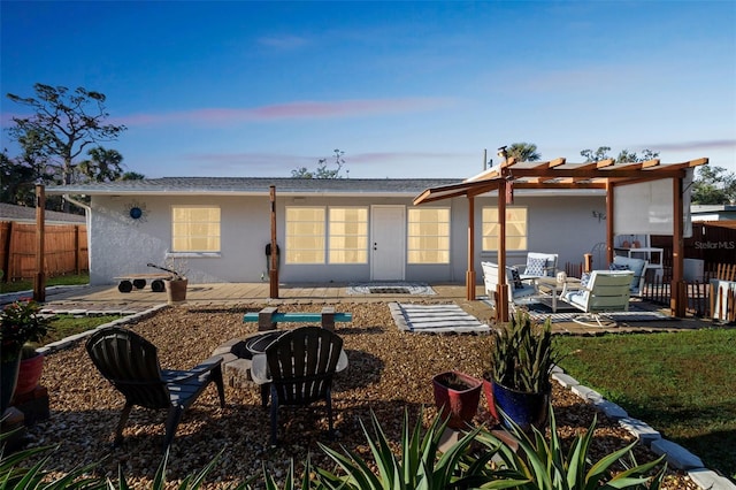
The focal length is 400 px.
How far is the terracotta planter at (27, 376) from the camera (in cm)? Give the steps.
Edges: (41, 354), (15, 398)
True size ≈ 42.8 cm
Apparent size = √((41 - 15)² + (398 - 354)²) = 51 px
Depth = focal length · true size / apparent size = 400 · 42.8 / 51 = 335.7 cm
